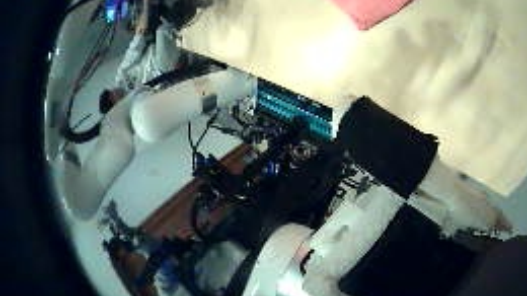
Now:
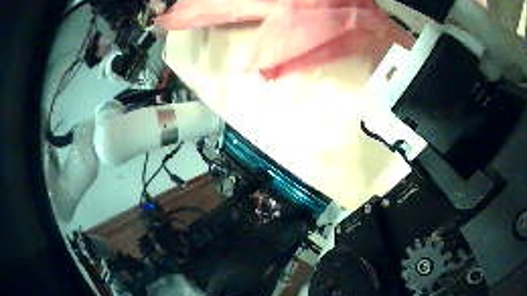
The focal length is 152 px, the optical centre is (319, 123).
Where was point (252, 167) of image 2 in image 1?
[286, 118]
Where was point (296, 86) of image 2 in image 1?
[324, 29]
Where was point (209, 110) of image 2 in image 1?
[242, 73]
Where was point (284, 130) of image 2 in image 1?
[318, 69]
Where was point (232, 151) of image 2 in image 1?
[266, 107]
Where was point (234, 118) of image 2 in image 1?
[267, 71]
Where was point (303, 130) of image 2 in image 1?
[334, 66]
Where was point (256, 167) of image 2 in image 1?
[290, 117]
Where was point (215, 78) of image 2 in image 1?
[243, 42]
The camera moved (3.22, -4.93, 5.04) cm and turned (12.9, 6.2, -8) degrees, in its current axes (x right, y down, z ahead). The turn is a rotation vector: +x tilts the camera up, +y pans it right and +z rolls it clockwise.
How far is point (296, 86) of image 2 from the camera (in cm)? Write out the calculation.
In image 1: (324, 29)
Lens distortion: too large to triangulate
Depth ≈ 21.7 cm
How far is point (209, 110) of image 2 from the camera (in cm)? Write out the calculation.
In image 1: (242, 73)
Lens distortion: too large to triangulate
Depth ≈ 33.6 cm
